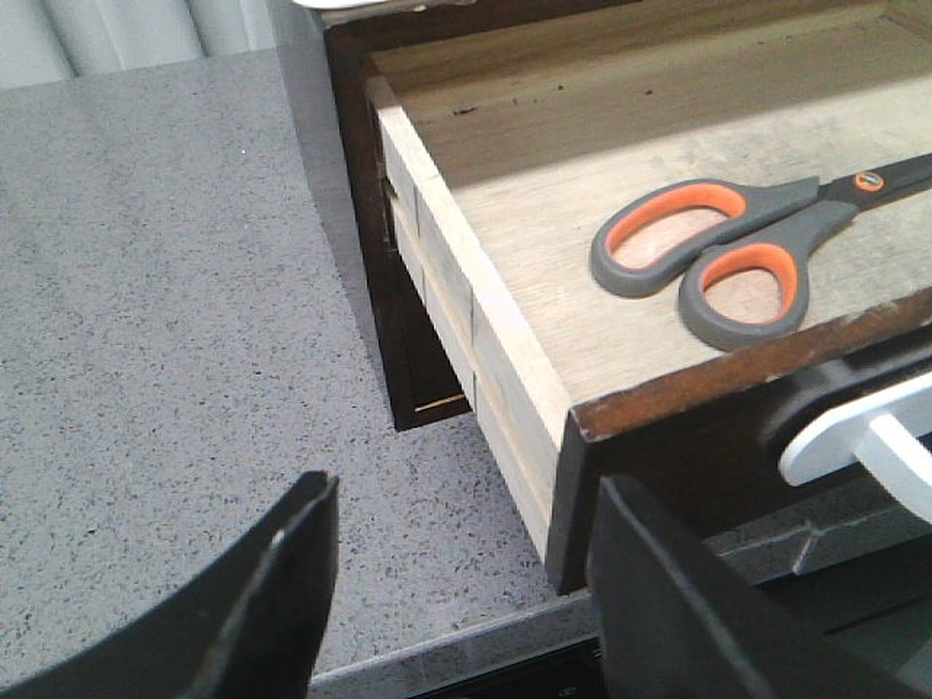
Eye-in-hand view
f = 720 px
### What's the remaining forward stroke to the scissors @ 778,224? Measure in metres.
Approximately 0.173 m.

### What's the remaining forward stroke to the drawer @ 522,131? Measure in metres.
Approximately 0.239 m.

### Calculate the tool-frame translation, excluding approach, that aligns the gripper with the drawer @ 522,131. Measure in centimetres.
Go 2.9 cm to the right and 3.8 cm up.

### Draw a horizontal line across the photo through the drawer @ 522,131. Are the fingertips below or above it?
In the photo, the fingertips are below the drawer @ 522,131.

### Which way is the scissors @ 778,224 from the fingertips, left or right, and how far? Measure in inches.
Looks like 4.8 in to the right.

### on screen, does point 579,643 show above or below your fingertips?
Point 579,643 appears below the fingertips in the frame.

